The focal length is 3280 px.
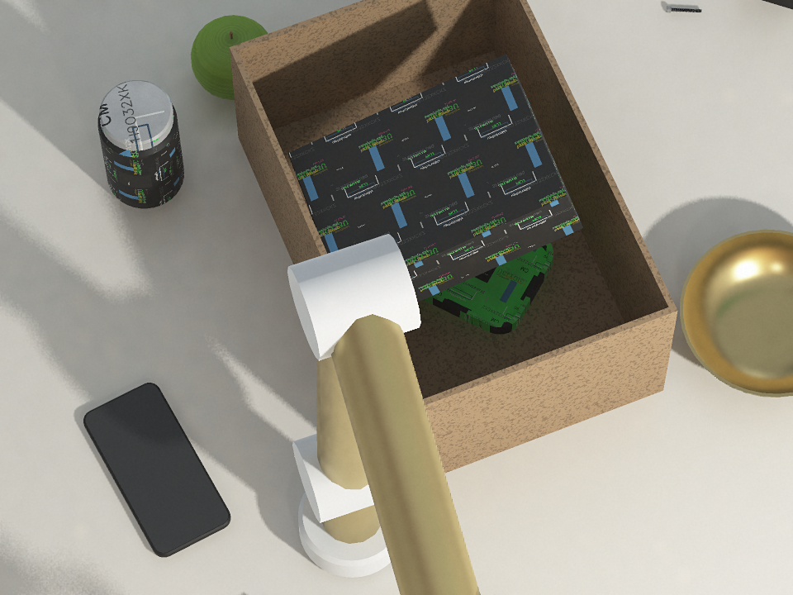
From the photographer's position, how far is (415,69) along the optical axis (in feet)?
9.949

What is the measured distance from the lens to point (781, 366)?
9.593 ft

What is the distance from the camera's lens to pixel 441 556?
230.1 centimetres

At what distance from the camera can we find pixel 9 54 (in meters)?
3.065

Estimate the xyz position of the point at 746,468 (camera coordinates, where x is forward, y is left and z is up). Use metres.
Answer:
(2.887, -0.308, -0.151)

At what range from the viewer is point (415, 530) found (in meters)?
2.305

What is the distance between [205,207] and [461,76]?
30.1cm

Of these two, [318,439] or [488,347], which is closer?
[318,439]

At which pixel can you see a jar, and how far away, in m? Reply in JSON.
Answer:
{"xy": [140, 144], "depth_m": 2.883}

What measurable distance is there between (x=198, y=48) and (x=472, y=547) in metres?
0.529

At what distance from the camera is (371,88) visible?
9.945ft

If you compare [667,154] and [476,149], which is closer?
[476,149]

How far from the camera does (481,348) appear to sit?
2934 millimetres

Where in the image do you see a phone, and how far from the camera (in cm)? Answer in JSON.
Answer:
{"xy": [157, 469], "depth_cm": 287.9}

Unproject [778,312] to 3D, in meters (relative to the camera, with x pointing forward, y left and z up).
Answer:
(2.947, -0.343, -0.014)

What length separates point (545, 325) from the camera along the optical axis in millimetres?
2943

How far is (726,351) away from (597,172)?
0.713 feet

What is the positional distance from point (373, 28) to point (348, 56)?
0.043 m
